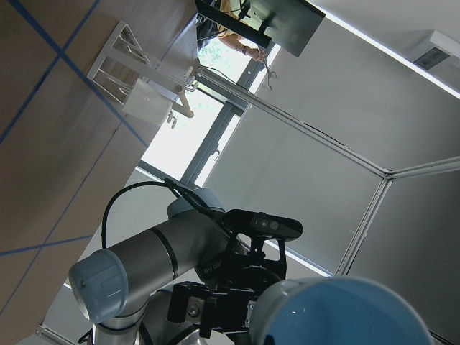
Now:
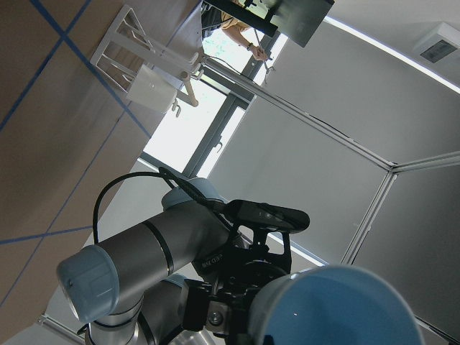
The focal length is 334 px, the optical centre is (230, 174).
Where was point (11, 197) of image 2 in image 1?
[10, 209]
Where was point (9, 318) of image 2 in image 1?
[7, 329]
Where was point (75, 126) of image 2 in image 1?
[72, 139]
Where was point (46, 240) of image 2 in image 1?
[44, 251]
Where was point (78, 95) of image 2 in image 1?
[75, 108]
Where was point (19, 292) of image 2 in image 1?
[16, 303]
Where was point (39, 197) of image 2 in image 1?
[37, 208]
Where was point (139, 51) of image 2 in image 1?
[134, 65]
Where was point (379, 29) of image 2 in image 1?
[372, 37]
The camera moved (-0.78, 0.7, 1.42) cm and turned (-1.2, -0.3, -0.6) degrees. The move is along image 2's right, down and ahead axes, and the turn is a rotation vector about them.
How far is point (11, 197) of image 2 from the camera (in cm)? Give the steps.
Match in image 1: (10, 209)
Lens distortion: small
Corrected for the turn = (10, 209) rotated by (1.2, 0.3, 0.6) degrees = (13, 200)
Disparity in y = 200 − 197 = 3 px, too small to triangulate
Estimated depth ≈ 63.5 cm
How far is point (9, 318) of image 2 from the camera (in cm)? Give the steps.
Match in image 1: (7, 329)
Lens distortion: small
Corrected for the turn = (7, 329) rotated by (1.2, 0.3, 0.6) degrees = (10, 318)
Disparity in x = 10 − 9 = 1 px, too small to triangulate
Estimated depth ≈ 95.9 cm
